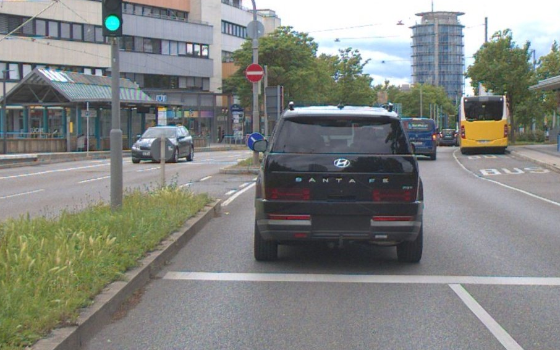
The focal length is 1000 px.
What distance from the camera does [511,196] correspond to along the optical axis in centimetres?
2222

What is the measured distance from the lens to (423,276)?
33.9 feet

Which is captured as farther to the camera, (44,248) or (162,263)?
(162,263)

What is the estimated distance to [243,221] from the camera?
16.0 m

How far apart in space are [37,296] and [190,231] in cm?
550

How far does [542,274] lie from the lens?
10.4 metres

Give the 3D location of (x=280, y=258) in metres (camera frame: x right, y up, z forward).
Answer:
(0.01, -0.86, 11.00)

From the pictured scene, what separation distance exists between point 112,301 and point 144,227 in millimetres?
3952

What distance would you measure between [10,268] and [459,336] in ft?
11.0

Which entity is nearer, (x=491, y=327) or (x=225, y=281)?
(x=491, y=327)

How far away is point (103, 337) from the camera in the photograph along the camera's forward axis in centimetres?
729

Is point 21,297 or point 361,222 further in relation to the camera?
point 361,222

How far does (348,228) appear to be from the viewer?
9990mm

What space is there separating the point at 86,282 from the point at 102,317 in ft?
2.86

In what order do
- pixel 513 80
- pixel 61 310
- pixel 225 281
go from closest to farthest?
1. pixel 61 310
2. pixel 225 281
3. pixel 513 80

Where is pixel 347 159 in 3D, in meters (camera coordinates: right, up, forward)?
(0.66, 0.14, 9.86)

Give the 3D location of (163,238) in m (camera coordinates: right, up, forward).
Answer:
(-1.35, -0.70, 11.79)

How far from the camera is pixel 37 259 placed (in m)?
8.07

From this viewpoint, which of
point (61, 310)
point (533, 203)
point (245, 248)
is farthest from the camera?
point (533, 203)

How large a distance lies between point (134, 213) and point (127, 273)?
14.0 feet

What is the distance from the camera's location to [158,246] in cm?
1114

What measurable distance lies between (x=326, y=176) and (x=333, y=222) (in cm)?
46

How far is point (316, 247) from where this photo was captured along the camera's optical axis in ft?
35.6
